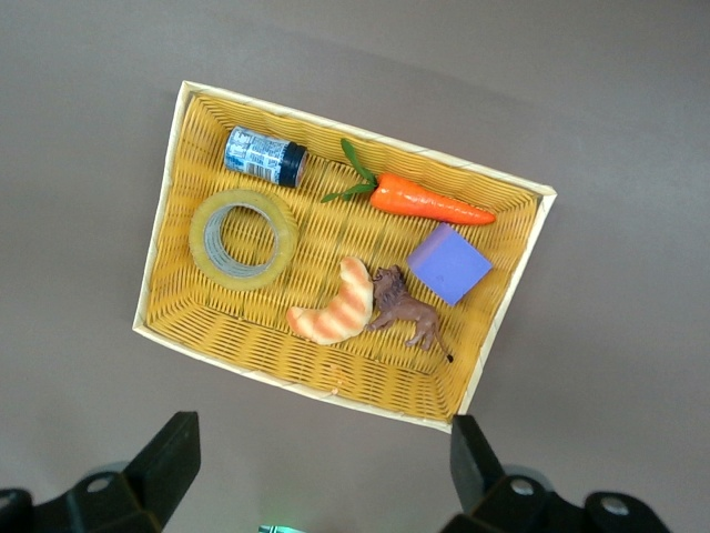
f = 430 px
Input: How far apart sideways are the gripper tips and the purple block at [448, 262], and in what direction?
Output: Right by 109 mm.
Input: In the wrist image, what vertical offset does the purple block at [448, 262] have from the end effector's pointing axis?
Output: Up by 32 mm.
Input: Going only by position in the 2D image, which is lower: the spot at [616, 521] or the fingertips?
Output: The spot at [616, 521].
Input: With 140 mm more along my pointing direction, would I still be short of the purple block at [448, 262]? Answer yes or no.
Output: Yes.
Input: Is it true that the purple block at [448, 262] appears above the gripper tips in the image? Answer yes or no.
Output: Yes.
